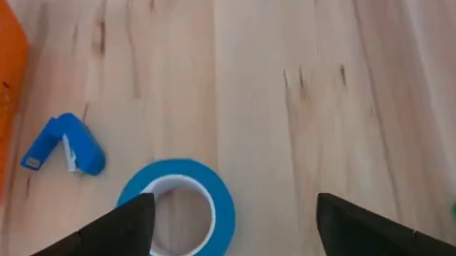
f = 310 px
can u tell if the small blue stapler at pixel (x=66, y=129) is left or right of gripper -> Left.
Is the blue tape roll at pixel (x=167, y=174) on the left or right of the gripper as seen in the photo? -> Left.
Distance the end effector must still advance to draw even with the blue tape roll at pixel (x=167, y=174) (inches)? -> ~2.0 in.
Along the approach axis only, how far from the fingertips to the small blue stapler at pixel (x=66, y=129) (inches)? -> ~3.1 in.
